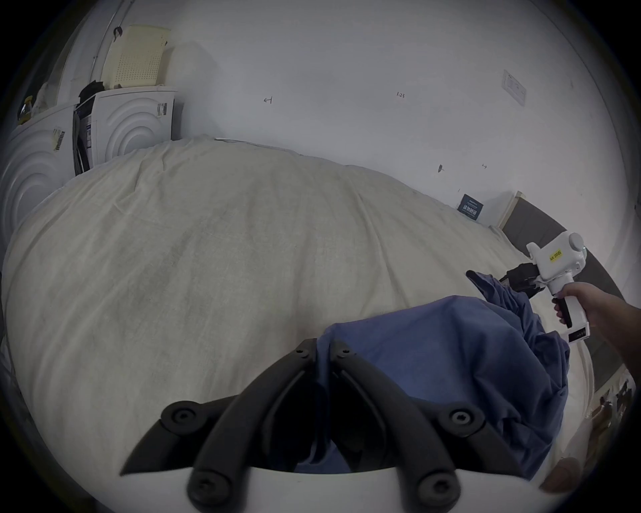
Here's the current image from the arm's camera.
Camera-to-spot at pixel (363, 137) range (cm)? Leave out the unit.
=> 82.0
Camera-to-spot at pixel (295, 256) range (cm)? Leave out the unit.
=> 20.4
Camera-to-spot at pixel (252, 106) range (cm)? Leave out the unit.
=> 77.4
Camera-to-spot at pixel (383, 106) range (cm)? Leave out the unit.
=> 70.9
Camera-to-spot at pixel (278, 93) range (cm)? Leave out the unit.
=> 72.7
